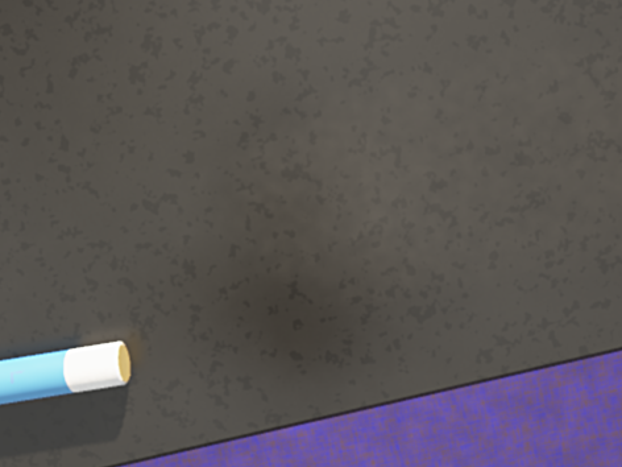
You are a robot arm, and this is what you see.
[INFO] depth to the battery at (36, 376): 13.9 cm.
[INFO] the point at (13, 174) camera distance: 14.3 cm.
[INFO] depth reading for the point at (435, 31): 14.4 cm.
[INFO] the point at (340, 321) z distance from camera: 15.2 cm.
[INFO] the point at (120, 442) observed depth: 15.3 cm.
